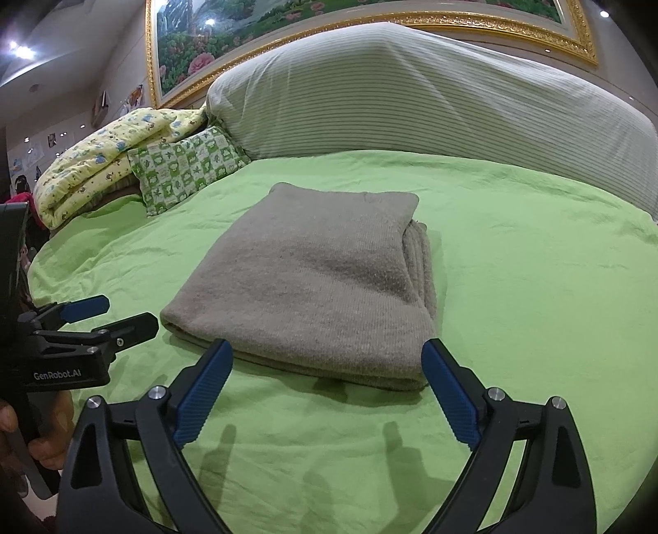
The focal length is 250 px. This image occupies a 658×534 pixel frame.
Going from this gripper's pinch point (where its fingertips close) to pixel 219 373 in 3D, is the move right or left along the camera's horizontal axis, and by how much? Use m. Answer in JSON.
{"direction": "left", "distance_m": 0.048}

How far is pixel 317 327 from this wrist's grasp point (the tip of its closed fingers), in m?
0.039

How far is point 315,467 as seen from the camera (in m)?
0.113

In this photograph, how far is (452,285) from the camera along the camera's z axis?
0.740 ft

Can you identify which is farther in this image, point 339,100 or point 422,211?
point 339,100

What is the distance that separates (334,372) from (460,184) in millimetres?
423

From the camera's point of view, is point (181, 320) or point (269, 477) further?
point (181, 320)

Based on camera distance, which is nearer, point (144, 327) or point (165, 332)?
point (144, 327)

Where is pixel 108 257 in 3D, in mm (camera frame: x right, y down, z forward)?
(-449, -26, 379)

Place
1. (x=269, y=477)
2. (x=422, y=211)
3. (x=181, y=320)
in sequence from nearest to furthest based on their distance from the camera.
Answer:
(x=269, y=477), (x=181, y=320), (x=422, y=211)

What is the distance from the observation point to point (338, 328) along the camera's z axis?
0.164 m

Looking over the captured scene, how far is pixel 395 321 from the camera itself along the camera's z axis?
16.1 centimetres

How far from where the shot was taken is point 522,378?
128mm

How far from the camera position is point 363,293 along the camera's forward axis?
18.5 centimetres

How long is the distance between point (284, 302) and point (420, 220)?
0.802 ft

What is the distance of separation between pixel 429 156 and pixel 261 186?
1.216 feet

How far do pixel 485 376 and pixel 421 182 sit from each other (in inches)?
15.14

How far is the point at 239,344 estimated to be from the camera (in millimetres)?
172

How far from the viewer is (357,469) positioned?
0.109 meters

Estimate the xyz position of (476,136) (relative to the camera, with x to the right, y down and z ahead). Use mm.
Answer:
(317, -282, 412)

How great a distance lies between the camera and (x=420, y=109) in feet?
1.416

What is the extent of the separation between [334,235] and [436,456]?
0.187 meters

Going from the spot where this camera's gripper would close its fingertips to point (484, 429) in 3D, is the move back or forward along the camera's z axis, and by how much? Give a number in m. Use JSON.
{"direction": "back", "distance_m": 0.073}

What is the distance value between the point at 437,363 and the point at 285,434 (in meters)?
0.105

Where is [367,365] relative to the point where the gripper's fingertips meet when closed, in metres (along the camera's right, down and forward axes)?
(0.024, 0.021, 0.015)

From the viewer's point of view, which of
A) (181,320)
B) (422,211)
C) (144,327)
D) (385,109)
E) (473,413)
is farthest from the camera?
(385,109)

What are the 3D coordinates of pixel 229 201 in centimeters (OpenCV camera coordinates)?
(-20.3, -14.6, 49.2)
